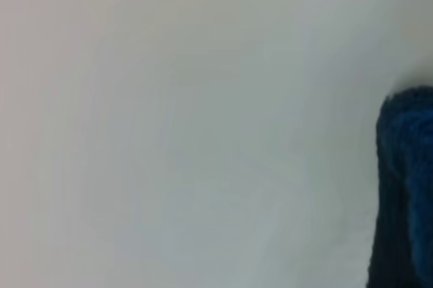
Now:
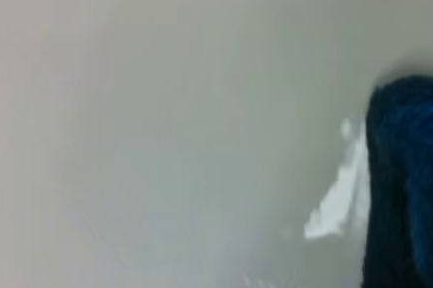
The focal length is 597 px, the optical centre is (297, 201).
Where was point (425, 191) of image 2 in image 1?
moved
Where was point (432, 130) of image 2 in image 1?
moved
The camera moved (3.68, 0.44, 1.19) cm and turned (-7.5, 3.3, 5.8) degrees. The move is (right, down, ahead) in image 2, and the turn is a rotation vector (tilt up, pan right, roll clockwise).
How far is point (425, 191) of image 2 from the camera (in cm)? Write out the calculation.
In image 1: it moved, so can't triangulate
Depth ≈ 12.3 cm
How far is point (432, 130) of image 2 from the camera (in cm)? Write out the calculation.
In image 1: it moved, so can't triangulate
Depth ≈ 12.6 cm
